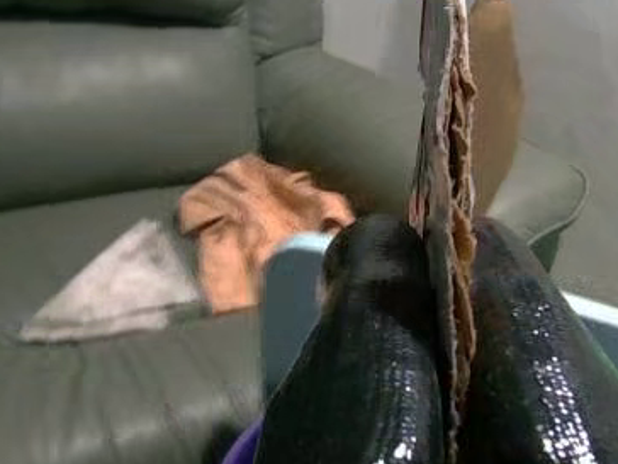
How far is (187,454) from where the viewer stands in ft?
2.141

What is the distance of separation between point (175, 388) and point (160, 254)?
23.6cm

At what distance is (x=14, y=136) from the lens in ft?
3.068

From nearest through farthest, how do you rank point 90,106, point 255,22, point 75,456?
1. point 75,456
2. point 90,106
3. point 255,22

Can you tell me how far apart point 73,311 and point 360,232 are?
74.4 centimetres

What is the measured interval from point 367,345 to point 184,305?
0.782 meters

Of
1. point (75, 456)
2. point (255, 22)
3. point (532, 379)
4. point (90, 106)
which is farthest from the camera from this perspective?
point (255, 22)

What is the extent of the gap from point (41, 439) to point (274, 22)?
0.777 m

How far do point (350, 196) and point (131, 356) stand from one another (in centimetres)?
39.2

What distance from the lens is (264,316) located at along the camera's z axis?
595mm

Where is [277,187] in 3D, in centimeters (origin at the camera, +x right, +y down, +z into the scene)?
(-4.3, -6.3, 99.1)

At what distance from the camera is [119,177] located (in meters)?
1.007

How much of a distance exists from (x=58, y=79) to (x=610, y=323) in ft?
2.552

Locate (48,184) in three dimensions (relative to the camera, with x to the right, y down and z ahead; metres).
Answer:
(-0.348, -0.065, 0.964)

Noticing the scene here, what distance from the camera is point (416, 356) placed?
62 mm

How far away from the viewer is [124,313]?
79.6 centimetres

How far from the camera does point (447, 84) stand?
72 mm

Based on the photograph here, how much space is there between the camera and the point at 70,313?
775 mm

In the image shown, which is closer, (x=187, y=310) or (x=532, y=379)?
(x=532, y=379)

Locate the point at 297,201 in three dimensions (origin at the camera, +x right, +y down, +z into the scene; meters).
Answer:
(-0.013, -0.042, 0.960)

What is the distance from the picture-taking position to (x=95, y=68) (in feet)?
3.241

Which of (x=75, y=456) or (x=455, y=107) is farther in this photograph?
(x=75, y=456)

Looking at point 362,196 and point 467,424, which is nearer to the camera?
point 467,424
